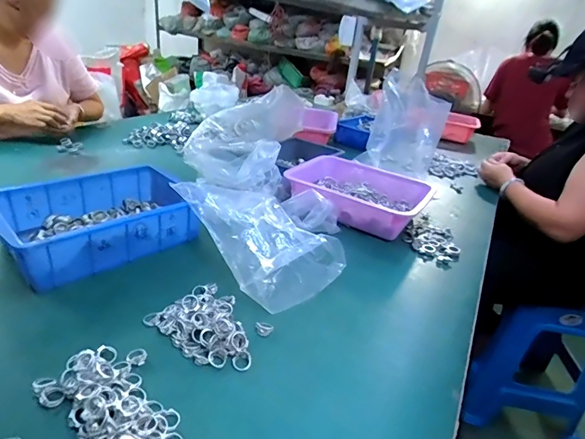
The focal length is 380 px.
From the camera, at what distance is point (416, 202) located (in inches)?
33.20

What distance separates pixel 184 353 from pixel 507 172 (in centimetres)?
89.5

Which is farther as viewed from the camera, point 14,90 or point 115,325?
point 14,90

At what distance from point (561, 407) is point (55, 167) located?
1.50 m

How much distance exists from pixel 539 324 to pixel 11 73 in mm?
1593

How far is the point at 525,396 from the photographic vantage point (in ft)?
3.53

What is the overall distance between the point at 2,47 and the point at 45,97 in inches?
6.14

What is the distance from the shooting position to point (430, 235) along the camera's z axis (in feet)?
2.55

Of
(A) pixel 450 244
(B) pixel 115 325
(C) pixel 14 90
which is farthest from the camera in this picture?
(C) pixel 14 90

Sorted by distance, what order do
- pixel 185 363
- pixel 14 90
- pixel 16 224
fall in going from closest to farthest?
pixel 185 363, pixel 16 224, pixel 14 90

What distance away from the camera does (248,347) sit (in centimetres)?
47.0

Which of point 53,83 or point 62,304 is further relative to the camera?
point 53,83

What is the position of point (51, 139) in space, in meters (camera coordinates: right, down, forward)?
(-0.678, -0.226, 1.061)

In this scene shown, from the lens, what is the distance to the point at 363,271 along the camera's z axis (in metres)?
0.67

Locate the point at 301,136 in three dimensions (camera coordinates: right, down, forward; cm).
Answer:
(2.8, -26.2, 119.2)

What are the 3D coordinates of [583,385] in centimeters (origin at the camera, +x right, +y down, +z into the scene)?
(79.4, 45.2, 102.6)

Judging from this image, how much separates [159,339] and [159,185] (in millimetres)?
399

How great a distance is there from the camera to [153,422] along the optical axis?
1.207ft

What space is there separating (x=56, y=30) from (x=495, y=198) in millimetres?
1338

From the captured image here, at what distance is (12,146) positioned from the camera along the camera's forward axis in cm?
99.1

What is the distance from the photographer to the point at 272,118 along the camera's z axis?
1155mm

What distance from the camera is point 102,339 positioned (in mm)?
473

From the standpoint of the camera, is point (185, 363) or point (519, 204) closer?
point (185, 363)
